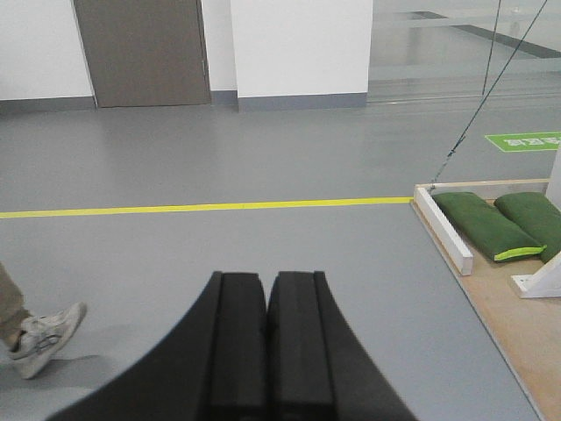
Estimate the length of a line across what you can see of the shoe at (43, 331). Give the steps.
Real span ≈ 11.7 cm
Endpoints: (29, 317), (60, 347)
Apparent span = √((60 − 29)² + (347 − 317)²) = 43 px
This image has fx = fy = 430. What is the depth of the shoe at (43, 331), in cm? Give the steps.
Distance from the camera = focal length × real span / apparent span = 430 × 11.7 / 43 = 117.0 cm
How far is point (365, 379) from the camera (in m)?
0.098
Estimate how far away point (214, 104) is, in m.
3.431
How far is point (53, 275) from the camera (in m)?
1.609
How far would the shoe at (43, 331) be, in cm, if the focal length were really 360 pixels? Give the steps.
Distance from the camera = focal length × real span / apparent span = 360 × 11.7 / 43 = 98.0 cm
